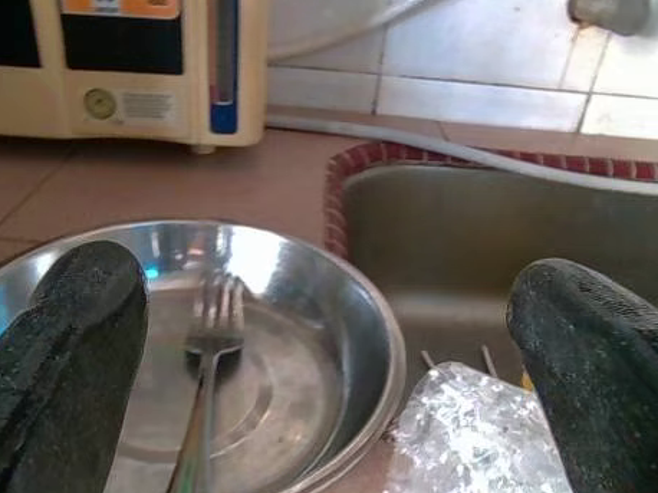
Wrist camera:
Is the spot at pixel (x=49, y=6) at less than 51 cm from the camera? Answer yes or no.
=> yes
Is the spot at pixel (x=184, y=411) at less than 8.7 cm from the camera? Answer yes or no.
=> no
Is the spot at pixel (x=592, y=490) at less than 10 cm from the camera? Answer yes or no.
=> yes
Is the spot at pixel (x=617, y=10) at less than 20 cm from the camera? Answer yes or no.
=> no
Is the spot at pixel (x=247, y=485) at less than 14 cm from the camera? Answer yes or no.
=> no
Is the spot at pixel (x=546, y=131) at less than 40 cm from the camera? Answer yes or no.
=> no
